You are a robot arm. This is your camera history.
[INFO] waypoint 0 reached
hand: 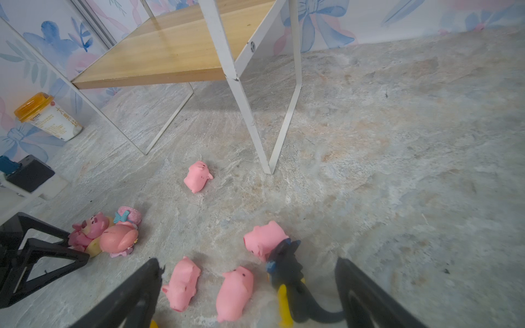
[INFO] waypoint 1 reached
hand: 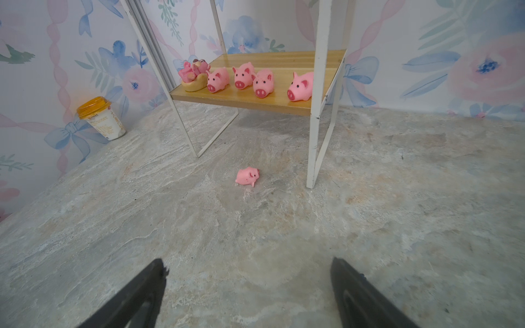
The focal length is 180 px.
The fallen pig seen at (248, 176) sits 27.1 cm from the gripper's fingertips.
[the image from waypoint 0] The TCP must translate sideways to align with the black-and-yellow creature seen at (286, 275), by 3.1 cm to the right.
